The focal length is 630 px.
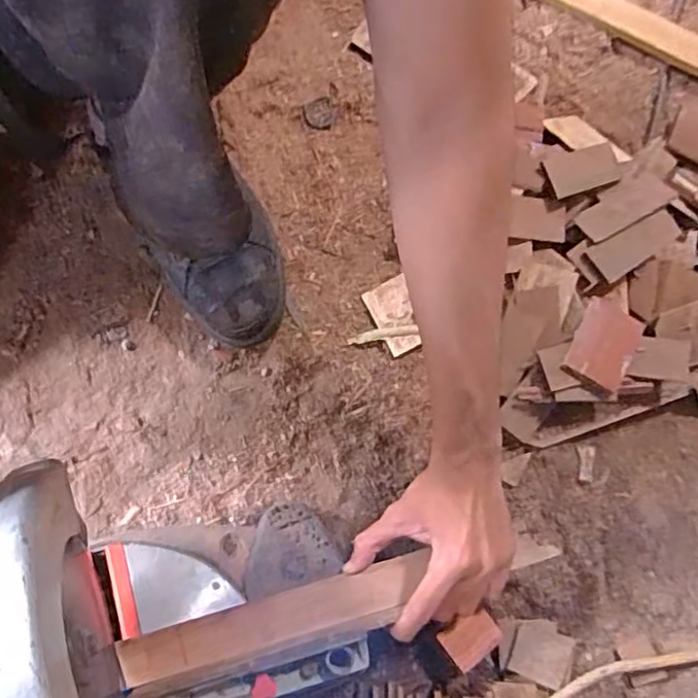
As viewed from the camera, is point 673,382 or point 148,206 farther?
point 673,382

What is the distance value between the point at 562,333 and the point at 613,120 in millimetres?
253

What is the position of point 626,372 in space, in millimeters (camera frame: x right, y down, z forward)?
(232, 23, 565)

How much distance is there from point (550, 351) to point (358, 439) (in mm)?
180

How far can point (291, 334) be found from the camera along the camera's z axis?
0.59 meters

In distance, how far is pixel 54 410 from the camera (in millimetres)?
547

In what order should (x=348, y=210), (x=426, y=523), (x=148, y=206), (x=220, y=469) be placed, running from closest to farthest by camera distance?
1. (x=148, y=206)
2. (x=426, y=523)
3. (x=220, y=469)
4. (x=348, y=210)

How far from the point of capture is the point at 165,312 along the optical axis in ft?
1.91

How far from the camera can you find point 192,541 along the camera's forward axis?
50.6 centimetres

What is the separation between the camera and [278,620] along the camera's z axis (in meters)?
0.47

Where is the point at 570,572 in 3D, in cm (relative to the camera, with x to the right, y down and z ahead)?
(18.7, 19.4, 55.2)

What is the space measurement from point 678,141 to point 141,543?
634mm

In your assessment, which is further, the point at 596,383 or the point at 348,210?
the point at 348,210

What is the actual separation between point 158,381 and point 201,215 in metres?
0.25

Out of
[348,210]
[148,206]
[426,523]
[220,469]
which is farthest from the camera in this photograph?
[348,210]

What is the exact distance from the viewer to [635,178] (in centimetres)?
62.6

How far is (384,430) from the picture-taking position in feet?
1.88

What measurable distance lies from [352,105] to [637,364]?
0.36m

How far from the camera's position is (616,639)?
53.6 cm

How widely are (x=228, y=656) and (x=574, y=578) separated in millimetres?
301

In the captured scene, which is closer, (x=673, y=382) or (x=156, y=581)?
(x=156, y=581)

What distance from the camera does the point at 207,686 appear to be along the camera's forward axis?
0.43m

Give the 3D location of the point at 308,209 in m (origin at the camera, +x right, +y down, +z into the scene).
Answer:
(-0.043, -0.132, 0.622)
